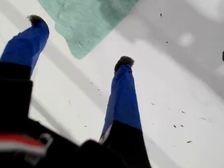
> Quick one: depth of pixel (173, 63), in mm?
204 mm
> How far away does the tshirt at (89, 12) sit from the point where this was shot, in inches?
8.5 in
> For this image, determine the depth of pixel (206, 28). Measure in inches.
6.7 in
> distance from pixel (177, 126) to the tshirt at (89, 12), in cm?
16.8 cm
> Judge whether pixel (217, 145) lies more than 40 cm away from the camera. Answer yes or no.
no
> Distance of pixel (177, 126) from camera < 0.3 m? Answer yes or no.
yes
